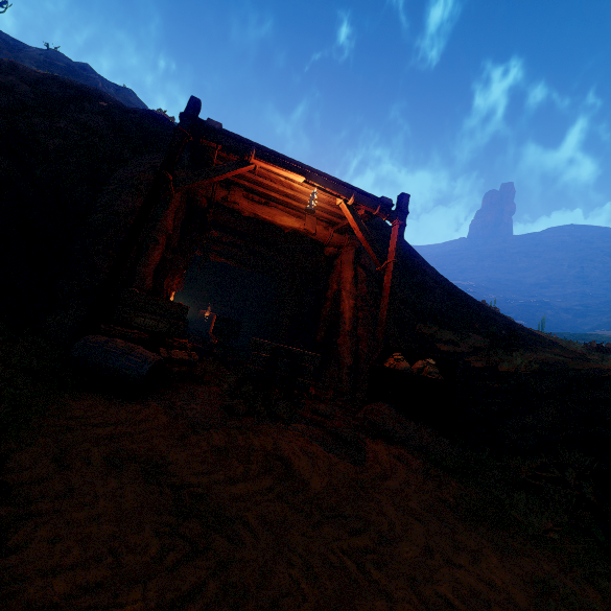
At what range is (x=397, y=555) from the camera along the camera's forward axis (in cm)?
249

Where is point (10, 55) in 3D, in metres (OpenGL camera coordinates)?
(-24.01, 20.35, -27.02)

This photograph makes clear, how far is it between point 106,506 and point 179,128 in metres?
5.98

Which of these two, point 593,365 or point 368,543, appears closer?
point 368,543

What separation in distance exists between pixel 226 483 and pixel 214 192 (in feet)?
23.3

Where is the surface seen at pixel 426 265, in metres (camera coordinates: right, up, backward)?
(4.27, 1.42, -11.92)

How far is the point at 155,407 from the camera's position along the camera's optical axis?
396cm

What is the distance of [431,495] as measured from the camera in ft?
12.7

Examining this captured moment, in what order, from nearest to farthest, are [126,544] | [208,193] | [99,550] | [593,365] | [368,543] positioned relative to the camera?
[99,550] < [126,544] < [368,543] < [593,365] < [208,193]

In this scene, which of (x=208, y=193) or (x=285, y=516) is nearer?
(x=285, y=516)

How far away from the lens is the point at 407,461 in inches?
184

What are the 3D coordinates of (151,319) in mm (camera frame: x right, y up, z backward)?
(-2569, -219, -5525)

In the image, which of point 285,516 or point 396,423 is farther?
point 396,423

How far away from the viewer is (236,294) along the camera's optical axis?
22.1m

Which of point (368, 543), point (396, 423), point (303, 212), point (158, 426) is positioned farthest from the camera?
point (303, 212)

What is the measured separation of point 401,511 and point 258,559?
1.90 metres

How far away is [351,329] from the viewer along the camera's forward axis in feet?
26.5

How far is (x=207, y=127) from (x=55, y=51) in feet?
123

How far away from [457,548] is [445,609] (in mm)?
962

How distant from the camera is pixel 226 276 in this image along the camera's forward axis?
19938mm

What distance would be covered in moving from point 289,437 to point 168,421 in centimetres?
144

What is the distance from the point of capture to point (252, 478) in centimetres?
314

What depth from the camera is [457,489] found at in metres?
4.06
